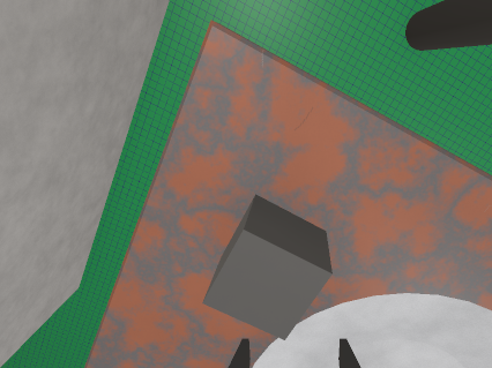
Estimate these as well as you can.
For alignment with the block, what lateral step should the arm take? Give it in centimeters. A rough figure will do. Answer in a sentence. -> With respect to the gripper tips, the lateral displacement of the block is 1 centimeter to the left.
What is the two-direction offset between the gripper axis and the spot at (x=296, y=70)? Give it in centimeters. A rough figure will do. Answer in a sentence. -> Getting the TCP in line with the spot at (x=296, y=70) takes 0 centimeters to the right and 11 centimeters up.
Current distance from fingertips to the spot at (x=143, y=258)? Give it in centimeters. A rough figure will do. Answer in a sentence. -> The distance separating the spot at (x=143, y=258) from the fingertips is 12 centimeters.
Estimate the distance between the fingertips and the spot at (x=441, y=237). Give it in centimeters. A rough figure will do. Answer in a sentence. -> The distance from the fingertips to the spot at (x=441, y=237) is 11 centimeters.
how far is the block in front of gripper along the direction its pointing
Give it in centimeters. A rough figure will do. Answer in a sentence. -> The forward distance from the fingertips along the gripper's pointing direction to the block is 2 centimeters.
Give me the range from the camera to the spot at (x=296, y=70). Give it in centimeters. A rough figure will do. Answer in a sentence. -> Relative to the camera, the spot at (x=296, y=70) sits at a depth of 18 centimeters.
